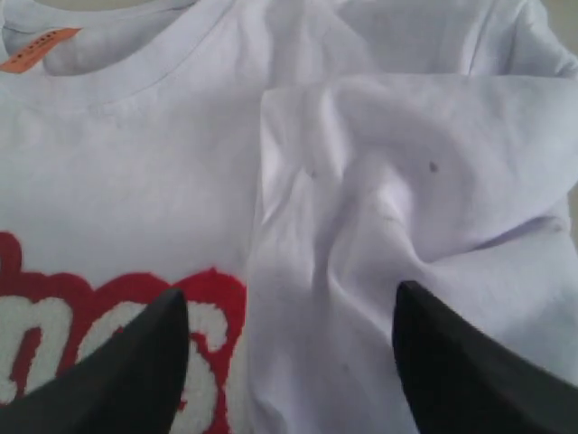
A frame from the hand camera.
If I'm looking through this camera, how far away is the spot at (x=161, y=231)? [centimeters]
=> approx. 19.0 cm
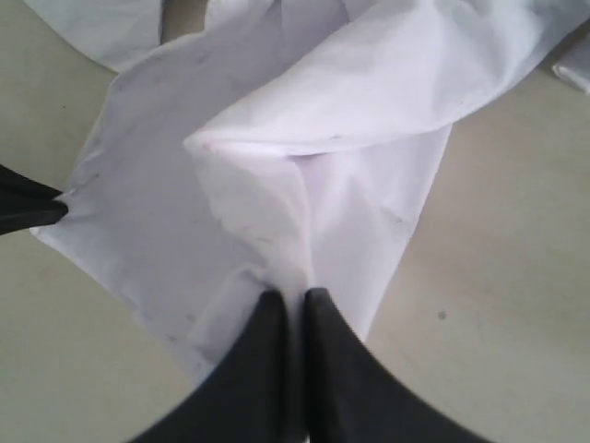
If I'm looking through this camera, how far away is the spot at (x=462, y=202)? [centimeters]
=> approx. 27.3 cm
